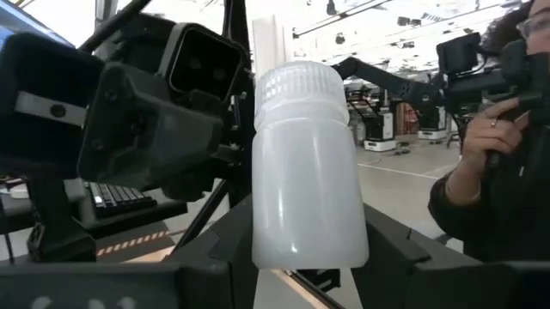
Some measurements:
- I want to know how far pixel column 370, row 212 is from the camera.
[1] 9 centimetres
[2] 2 centimetres
[3] 4 centimetres
- [1] 9 centimetres
- depth of the ribbed white cap near column 300, row 86
[1] 6 centimetres
[2] 9 centimetres
[3] 12 centimetres
- [2] 9 centimetres
- Depth of pixel column 100, row 45 minus depth of pixel column 308, row 97?
[1] 28 centimetres
[2] 9 centimetres
[3] 19 centimetres
[4] 13 centimetres
- [4] 13 centimetres
- Work out how far pixel column 202, row 130 is from the camera's viewpoint.
[1] 10 centimetres
[2] 6 centimetres
- [1] 10 centimetres
- Could you figure out which of pixel column 354, row 271 and pixel column 94, row 223 is farther away?
[1] pixel column 94, row 223
[2] pixel column 354, row 271
- [1] pixel column 94, row 223
- need distance the ribbed white cap near column 300, row 86 to pixel column 416, row 234
[1] 3 centimetres
[2] 5 centimetres
- [2] 5 centimetres
